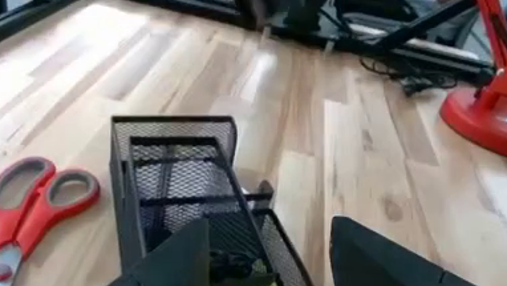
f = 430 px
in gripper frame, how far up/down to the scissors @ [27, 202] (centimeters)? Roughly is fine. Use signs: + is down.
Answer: +8
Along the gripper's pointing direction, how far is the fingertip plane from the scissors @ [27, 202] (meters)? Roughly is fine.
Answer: 0.19
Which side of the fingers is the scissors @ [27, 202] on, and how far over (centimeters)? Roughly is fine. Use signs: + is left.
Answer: +17
